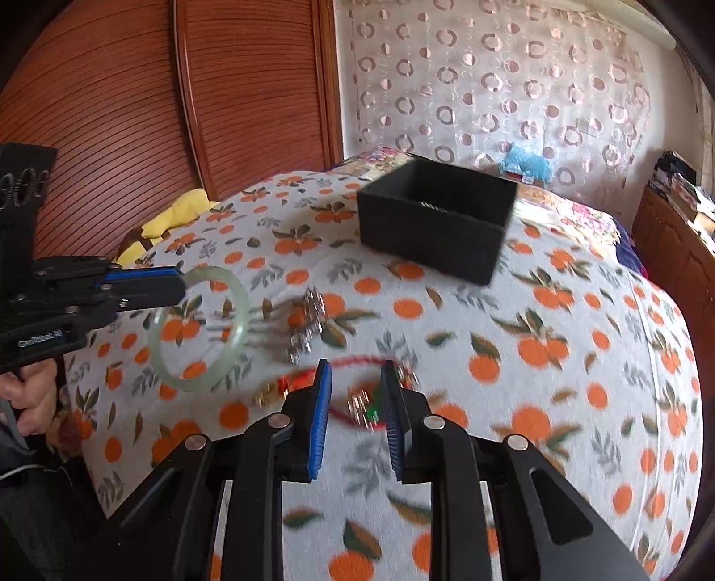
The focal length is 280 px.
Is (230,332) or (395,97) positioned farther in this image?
(395,97)

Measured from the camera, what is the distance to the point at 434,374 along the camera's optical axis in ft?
0.520

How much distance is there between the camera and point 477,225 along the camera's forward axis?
0.178 metres

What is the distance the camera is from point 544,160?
1.376 metres

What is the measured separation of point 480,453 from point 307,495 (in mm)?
92

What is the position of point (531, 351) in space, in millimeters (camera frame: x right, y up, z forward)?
(121, -35, 161)

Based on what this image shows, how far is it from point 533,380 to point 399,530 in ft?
0.396

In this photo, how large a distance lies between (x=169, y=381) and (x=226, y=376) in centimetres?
5.0

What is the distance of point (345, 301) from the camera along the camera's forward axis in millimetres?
207

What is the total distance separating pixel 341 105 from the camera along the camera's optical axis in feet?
6.164

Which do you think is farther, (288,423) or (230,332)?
(230,332)

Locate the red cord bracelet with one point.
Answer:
(358, 402)

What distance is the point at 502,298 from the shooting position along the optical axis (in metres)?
0.199

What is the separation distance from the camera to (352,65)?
1.581m

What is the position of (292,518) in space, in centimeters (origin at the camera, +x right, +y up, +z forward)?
(-3.2, -10.8, 10.3)

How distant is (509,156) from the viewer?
153.3 cm

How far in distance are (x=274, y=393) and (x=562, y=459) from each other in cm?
17.9

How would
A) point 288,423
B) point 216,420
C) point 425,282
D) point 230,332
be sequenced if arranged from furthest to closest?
point 425,282, point 230,332, point 216,420, point 288,423
